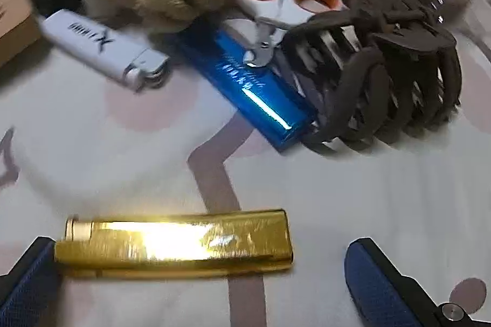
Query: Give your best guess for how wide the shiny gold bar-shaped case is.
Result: About 20mm.
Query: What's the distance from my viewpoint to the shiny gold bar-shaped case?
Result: Roughly 102mm from the viewpoint.
